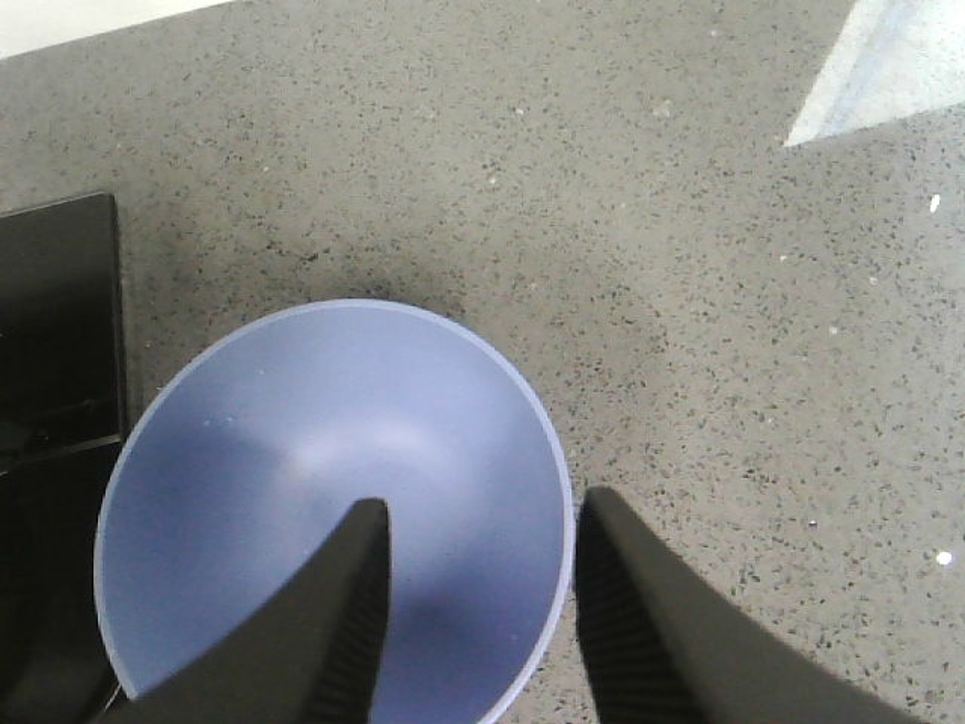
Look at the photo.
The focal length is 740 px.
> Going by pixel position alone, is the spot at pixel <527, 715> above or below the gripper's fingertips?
below
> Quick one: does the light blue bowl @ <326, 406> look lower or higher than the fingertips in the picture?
higher
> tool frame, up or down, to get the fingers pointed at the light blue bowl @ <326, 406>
down
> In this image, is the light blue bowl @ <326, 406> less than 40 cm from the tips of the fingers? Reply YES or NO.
YES
